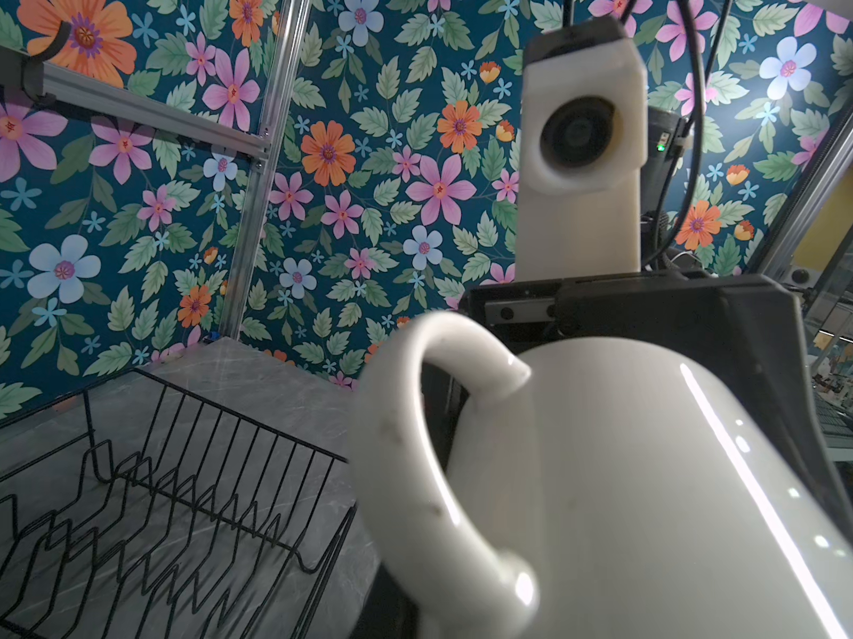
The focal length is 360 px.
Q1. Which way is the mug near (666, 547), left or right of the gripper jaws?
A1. right

